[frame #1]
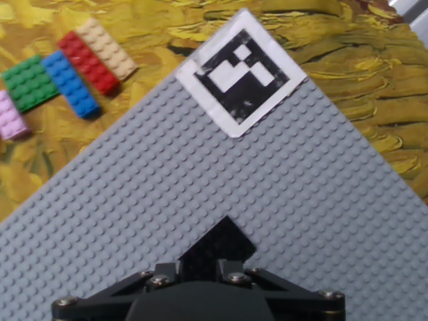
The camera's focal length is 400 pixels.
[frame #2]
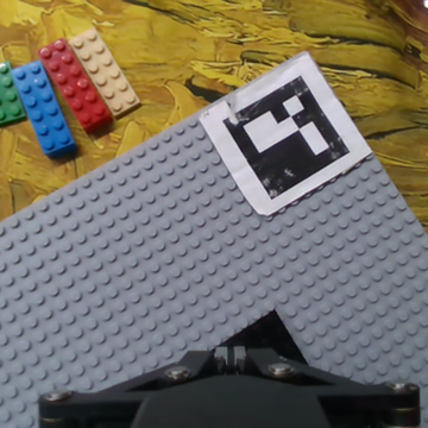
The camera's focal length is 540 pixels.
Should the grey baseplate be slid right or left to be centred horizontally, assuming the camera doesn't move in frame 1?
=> left
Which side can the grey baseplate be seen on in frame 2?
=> left
